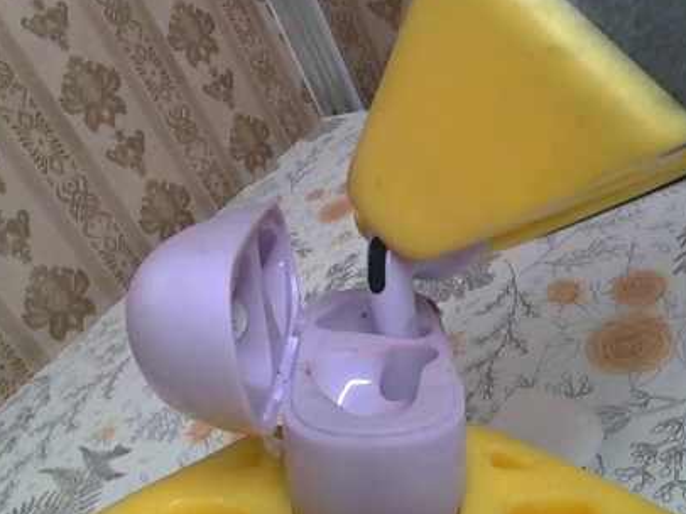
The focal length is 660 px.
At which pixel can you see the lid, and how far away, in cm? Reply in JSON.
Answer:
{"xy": [210, 325], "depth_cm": 6.7}

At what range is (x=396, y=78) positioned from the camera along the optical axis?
0.251 ft

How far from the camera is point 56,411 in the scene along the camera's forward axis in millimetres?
483

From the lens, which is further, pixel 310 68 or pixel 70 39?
pixel 310 68

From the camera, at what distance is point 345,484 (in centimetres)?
6.5

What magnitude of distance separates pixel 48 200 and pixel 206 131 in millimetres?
194

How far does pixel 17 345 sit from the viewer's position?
22.70 inches

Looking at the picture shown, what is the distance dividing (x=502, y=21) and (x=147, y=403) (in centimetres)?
42.0

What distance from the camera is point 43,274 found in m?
0.592

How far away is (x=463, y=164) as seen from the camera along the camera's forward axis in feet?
0.249

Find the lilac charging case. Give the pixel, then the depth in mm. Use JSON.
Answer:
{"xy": [375, 401], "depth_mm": 79}

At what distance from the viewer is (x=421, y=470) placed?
64mm

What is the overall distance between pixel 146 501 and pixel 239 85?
727 mm

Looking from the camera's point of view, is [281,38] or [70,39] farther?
[281,38]

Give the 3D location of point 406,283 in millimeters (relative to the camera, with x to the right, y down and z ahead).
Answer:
(9, 3, 90)

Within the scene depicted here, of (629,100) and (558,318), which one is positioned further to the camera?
(558,318)

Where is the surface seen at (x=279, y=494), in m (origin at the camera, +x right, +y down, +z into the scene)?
(-0.007, 0.025, 0.072)

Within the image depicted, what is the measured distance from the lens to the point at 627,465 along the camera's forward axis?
25.9cm

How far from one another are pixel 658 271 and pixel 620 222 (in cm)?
5.4
